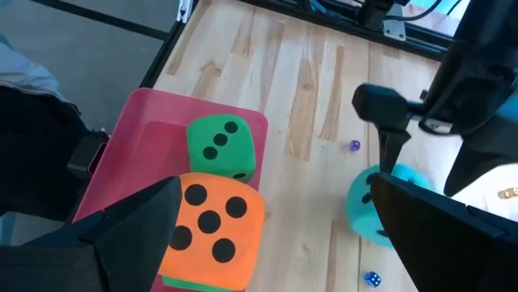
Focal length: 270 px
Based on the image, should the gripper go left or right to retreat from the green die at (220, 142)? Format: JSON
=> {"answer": "right"}
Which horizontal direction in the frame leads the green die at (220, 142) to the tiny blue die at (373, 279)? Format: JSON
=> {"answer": "right"}
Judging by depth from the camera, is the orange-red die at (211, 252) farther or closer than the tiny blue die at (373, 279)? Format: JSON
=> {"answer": "closer"}
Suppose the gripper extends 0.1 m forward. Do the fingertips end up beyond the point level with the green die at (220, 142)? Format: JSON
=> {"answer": false}
